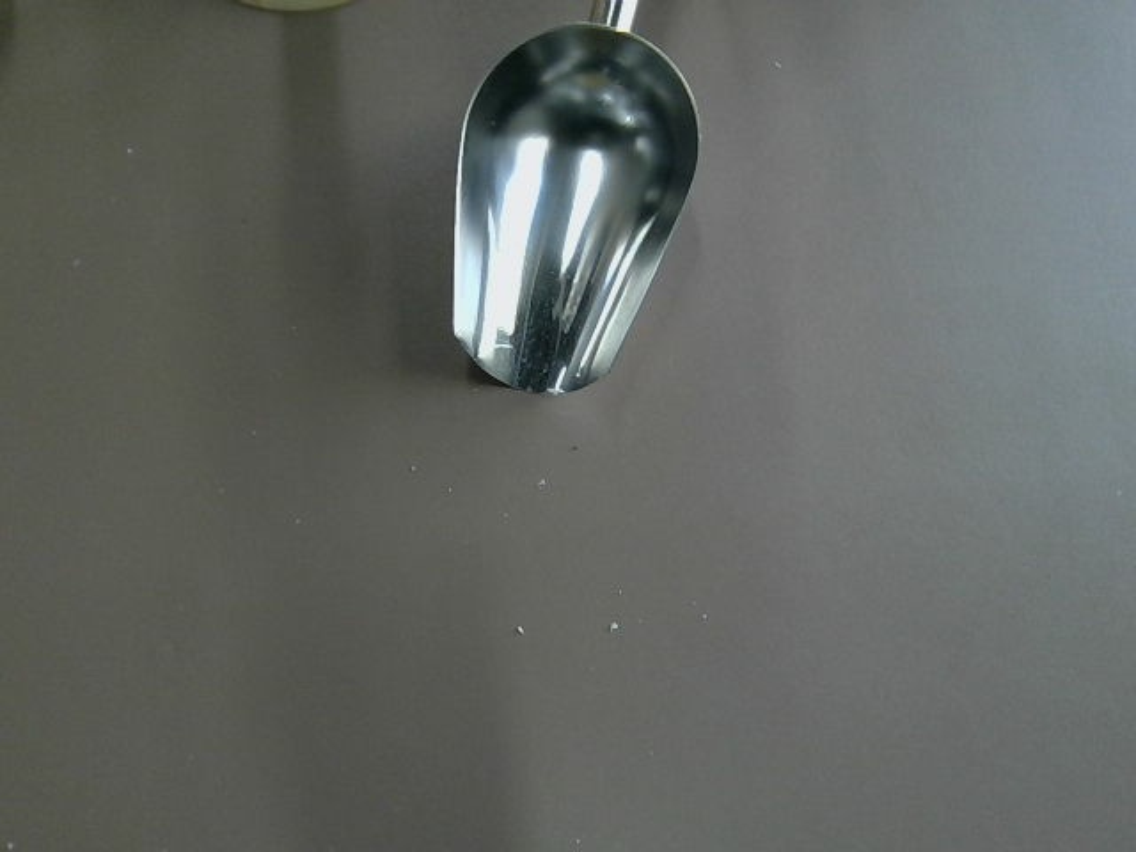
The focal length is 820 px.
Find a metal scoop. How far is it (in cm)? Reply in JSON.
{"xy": [577, 160], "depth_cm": 34.7}
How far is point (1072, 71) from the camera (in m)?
0.372
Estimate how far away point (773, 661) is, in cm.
34.3
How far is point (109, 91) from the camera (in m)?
0.382
